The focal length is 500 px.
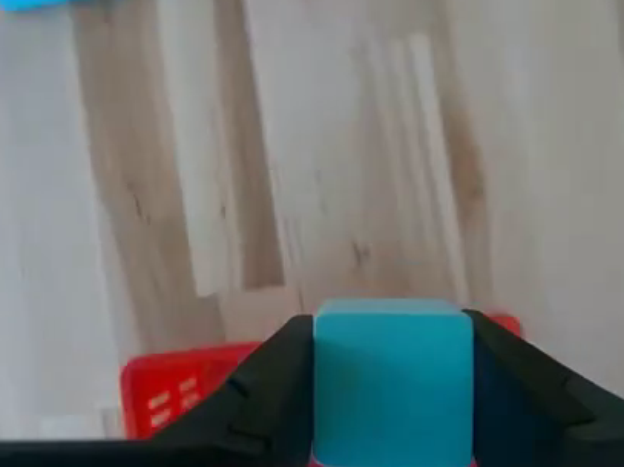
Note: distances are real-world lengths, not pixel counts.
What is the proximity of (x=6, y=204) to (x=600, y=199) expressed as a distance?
0.966 feet

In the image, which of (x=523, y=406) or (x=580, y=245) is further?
(x=580, y=245)

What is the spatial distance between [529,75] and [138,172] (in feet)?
0.654

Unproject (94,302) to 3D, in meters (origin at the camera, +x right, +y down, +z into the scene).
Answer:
(-0.108, 0.034, 0.250)

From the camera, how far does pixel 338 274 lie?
0.797 feet

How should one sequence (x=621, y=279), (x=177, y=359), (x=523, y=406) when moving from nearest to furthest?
(x=523, y=406), (x=177, y=359), (x=621, y=279)

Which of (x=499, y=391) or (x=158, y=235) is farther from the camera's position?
(x=158, y=235)

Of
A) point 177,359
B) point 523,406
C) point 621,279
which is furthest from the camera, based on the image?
point 621,279

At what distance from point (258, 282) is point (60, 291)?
0.099 meters

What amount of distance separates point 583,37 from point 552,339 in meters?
0.150

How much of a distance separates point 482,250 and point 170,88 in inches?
6.84

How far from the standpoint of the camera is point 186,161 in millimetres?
251

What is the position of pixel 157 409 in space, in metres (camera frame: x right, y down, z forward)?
(-0.062, 0.071, 0.201)

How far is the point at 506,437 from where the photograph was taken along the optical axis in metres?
0.072

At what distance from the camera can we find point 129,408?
18.7cm

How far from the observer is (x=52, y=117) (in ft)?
0.842

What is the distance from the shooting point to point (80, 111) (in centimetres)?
25.6

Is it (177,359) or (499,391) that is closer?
(499,391)

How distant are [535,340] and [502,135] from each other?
0.102 meters

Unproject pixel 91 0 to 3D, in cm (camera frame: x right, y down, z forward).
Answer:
(-11.0, -11.7, 25.9)

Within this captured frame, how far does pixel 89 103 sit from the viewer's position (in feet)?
0.839

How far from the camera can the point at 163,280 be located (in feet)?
0.815

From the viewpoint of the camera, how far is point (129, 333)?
248 millimetres
